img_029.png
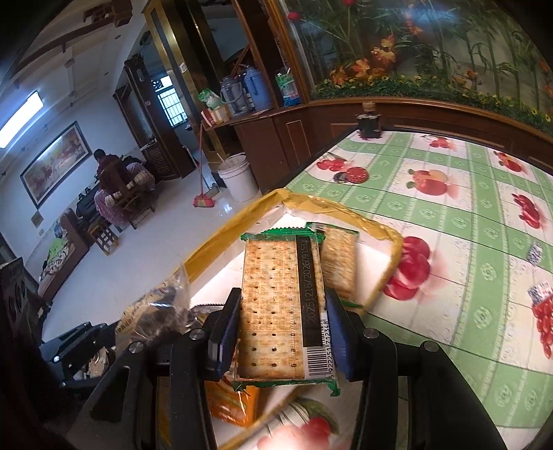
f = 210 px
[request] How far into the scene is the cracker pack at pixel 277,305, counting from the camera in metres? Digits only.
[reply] 0.11
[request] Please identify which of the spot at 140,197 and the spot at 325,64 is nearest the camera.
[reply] spot at 325,64
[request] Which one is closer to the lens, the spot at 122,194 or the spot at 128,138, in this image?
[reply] spot at 122,194
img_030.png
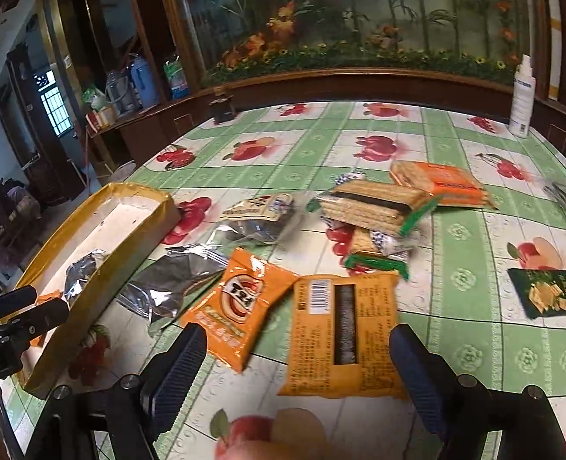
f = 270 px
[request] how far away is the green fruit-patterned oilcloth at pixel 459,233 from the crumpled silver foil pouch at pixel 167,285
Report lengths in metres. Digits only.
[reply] 0.27
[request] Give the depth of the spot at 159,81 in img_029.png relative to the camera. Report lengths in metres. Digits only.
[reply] 3.50
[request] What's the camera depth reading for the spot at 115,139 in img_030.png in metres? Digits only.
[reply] 1.77
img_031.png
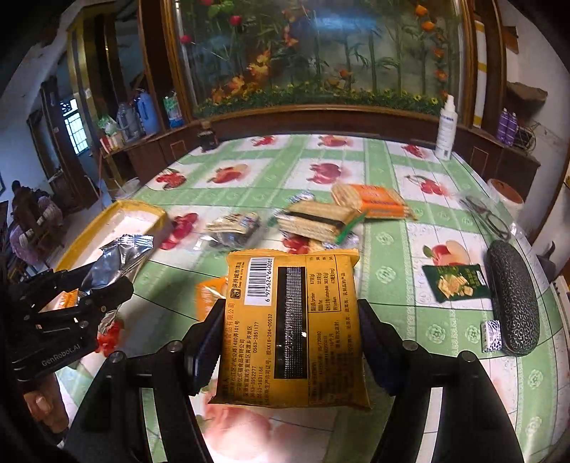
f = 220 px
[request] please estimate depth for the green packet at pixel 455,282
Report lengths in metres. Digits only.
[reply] 0.19
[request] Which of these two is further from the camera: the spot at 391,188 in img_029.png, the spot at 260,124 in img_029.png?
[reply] spot at 260,124 in img_029.png
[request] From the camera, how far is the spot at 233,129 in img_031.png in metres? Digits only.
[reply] 1.22
